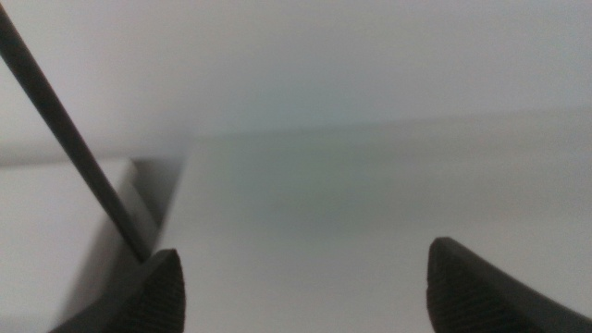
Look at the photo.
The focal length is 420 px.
**What distance lies between the dark pole and the tips of the gripper?**
13.3 inches

